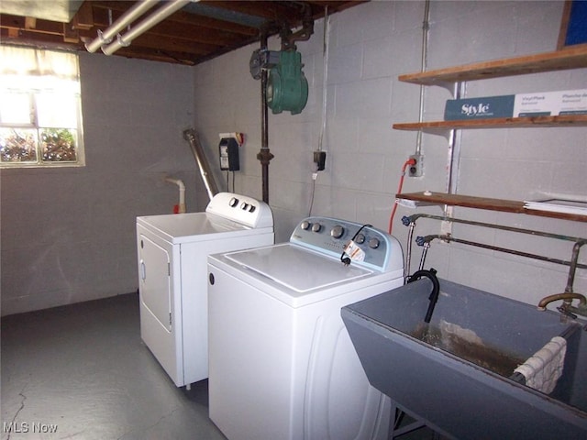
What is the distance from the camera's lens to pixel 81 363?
8.25ft

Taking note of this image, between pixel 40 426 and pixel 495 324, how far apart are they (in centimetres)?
225

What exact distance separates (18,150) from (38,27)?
1012 mm

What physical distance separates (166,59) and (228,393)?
3.04m

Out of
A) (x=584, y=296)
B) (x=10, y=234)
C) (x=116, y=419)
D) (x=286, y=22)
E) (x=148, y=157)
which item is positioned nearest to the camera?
(x=584, y=296)

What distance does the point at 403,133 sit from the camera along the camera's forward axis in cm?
191

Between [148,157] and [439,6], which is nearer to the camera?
[439,6]

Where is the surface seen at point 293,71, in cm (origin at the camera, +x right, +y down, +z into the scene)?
(0, -93, 236)

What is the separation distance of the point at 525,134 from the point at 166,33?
244 cm

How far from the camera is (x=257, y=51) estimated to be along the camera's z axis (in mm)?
2457

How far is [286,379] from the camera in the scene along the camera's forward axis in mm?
1422

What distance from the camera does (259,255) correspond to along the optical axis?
1839mm

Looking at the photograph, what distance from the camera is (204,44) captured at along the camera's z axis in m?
3.13

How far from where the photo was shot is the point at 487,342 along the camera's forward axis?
4.94 feet

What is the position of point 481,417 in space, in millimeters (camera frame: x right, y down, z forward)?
(552, 579, 1102)

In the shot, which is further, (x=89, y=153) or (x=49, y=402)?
(x=89, y=153)

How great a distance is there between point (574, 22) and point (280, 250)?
4.85 feet

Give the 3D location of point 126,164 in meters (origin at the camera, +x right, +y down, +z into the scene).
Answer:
(-1.57, -0.52, 3.53)

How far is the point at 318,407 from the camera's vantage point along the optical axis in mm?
1498

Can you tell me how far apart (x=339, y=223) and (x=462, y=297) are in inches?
25.1

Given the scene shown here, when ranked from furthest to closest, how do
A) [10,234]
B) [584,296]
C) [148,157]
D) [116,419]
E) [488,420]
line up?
[148,157]
[10,234]
[116,419]
[584,296]
[488,420]

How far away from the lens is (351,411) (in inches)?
64.5
